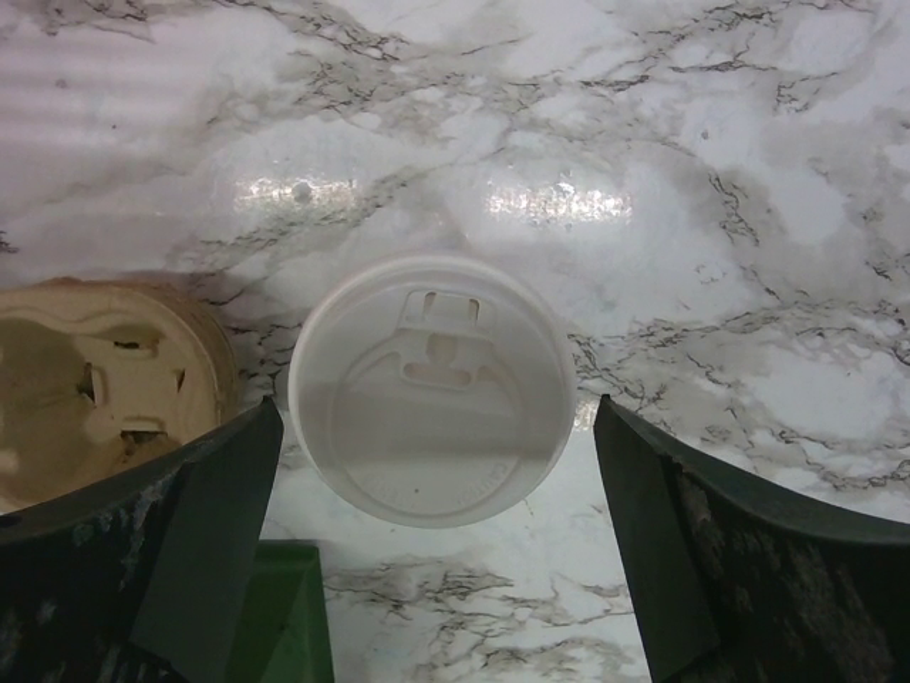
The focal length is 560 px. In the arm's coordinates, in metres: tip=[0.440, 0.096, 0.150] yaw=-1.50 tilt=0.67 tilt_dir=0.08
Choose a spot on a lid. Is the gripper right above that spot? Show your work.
Lid: at (434, 370)
Where the gripper would land: (438, 402)
Gap right in the image ≈ 0.000 m
Gap up in the image ≈ 0.010 m
Image right, in the arm's axes = (cos(yaw), sin(yaw)) = (cos(-1.50), sin(-1.50)) = (0.071, -0.997)
Image up, in the arm's axes = (-sin(yaw), cos(yaw)) = (0.997, 0.071)
Move = gap right × image right + gap up × image up = 0.000 × (0.071, -0.997) + 0.010 × (0.997, 0.071) = (0.010, 0.001) m
Target = tip + move = (0.440, 0.096) + (0.010, 0.001) = (0.450, 0.097) m
Length of the move = √(0.010² + 0.001²) = 0.010 m
Lined up (within 0.02 m)? 0.010 < 0.02, so yes
